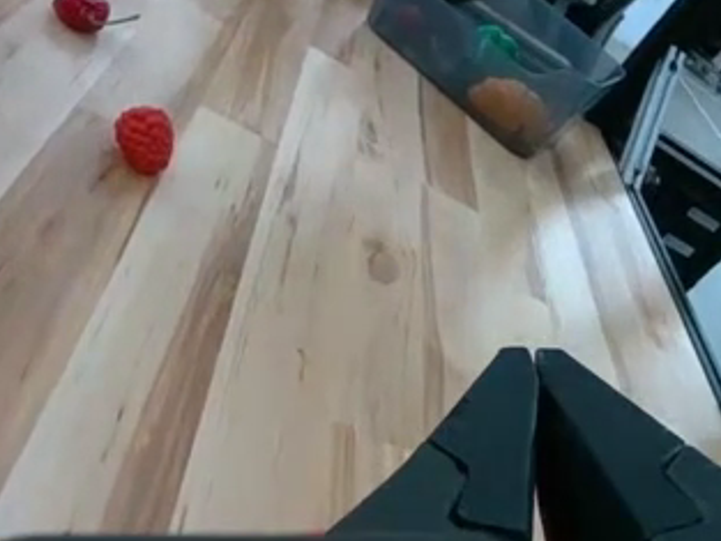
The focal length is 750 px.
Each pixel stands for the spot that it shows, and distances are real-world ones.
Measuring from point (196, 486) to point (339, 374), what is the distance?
0.08m

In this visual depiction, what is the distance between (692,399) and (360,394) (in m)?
0.26

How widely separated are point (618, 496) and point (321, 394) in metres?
0.23

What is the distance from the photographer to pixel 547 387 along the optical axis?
0.09m

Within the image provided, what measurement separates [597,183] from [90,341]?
494 mm

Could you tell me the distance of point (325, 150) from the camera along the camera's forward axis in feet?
1.41

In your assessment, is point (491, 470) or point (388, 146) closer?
point (491, 470)

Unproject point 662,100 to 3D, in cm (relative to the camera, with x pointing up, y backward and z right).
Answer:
(17.4, -71.8, 30.6)

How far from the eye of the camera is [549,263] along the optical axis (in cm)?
47.7

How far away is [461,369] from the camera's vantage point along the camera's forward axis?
1.151 feet

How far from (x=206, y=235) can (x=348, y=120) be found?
0.18 metres

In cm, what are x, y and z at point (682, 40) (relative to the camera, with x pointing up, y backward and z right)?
(23.0, -70.0, 32.1)

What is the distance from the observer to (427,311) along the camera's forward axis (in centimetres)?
36.9

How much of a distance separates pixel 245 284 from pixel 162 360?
0.06 m

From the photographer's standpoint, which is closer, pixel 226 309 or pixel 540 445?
pixel 540 445

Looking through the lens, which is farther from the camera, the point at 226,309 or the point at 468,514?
the point at 226,309

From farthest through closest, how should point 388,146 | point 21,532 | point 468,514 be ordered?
point 388,146, point 21,532, point 468,514

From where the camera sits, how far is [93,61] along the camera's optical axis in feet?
1.23

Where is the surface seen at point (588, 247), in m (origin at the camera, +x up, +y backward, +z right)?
(0.017, -0.531, 0.168)

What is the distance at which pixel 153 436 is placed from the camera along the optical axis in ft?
0.81

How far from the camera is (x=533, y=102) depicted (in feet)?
1.89

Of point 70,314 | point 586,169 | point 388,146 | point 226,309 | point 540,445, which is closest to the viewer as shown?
point 540,445

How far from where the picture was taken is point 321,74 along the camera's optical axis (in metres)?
0.50
